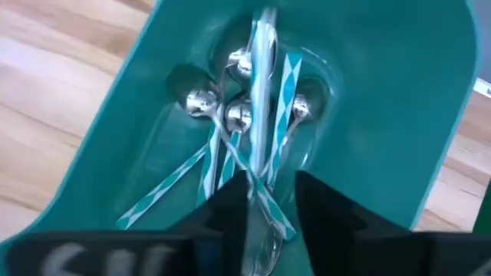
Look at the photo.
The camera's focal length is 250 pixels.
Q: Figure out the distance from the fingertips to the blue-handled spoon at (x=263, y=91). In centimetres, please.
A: The gap is 12.3 centimeters.
